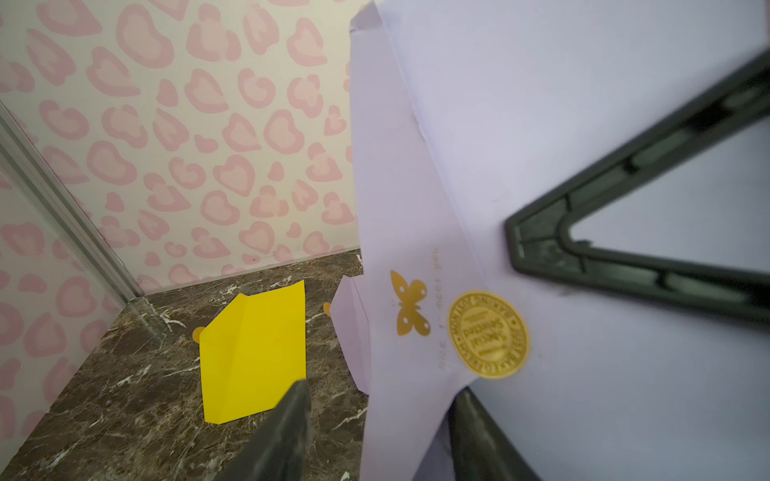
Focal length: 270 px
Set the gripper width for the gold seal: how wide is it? approx. 0.8 inches
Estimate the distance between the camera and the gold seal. approx. 3.2 inches
